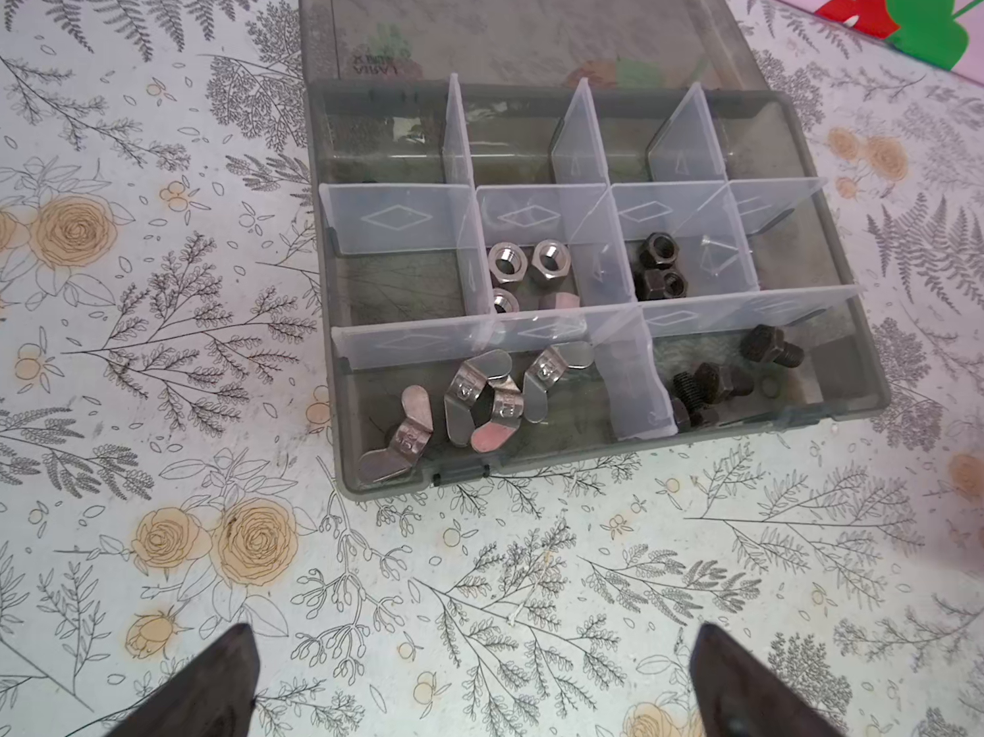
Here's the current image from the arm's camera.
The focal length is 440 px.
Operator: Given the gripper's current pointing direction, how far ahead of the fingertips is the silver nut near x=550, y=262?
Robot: 21.6 cm.
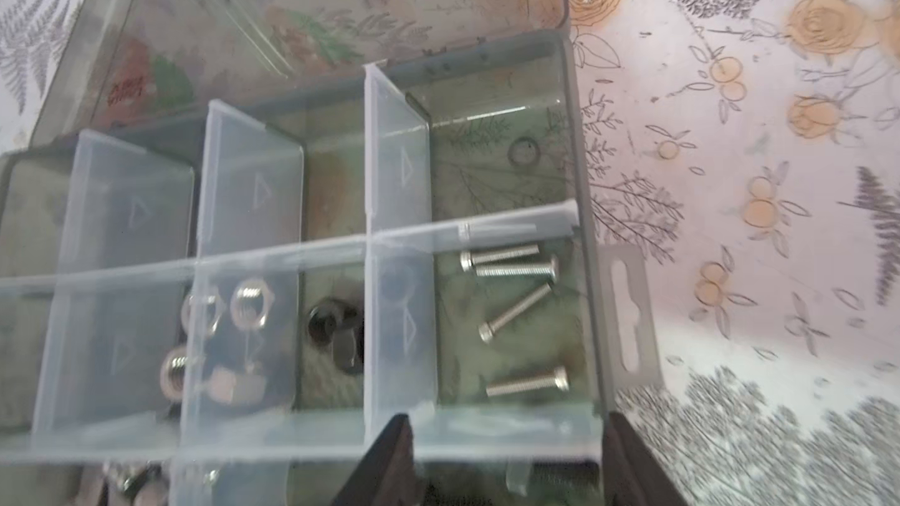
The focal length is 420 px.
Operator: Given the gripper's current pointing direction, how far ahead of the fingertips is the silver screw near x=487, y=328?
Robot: 8.2 cm.
